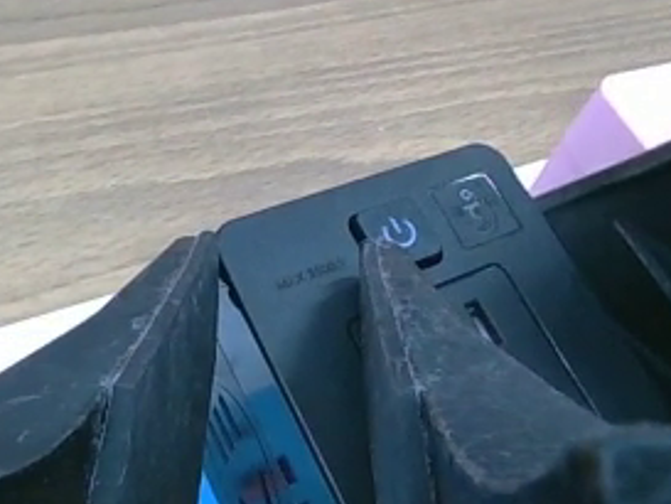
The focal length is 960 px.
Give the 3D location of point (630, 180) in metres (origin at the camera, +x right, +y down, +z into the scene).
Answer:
(0.052, -0.013, 0.169)

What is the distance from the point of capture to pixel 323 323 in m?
0.147

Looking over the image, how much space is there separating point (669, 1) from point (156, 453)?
31.9cm

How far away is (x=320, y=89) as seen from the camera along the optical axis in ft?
0.950

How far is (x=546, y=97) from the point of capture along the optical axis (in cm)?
31.3

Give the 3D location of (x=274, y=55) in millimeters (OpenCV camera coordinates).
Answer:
(-19, -61, 291)

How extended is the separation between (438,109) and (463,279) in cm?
14.9

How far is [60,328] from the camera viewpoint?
0.219 m

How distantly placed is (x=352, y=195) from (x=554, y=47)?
7.60 inches

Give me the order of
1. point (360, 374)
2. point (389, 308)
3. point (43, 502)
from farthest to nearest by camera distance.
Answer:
point (360, 374), point (389, 308), point (43, 502)

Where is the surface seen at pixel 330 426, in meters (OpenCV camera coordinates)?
(-0.001, 0.025, 0.141)

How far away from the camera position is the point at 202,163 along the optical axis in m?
0.265

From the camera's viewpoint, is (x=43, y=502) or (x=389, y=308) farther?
(x=389, y=308)

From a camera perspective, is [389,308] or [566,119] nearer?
[389,308]

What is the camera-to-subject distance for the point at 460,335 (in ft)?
0.340

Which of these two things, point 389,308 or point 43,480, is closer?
point 43,480

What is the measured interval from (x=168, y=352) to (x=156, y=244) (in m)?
0.149

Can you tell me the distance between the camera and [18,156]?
9.87 inches

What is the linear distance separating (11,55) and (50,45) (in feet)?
0.038

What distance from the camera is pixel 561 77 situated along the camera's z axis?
320 mm

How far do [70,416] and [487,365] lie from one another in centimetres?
4.0

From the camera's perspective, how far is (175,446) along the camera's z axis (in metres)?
0.108

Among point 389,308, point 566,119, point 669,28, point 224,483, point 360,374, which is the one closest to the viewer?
point 389,308
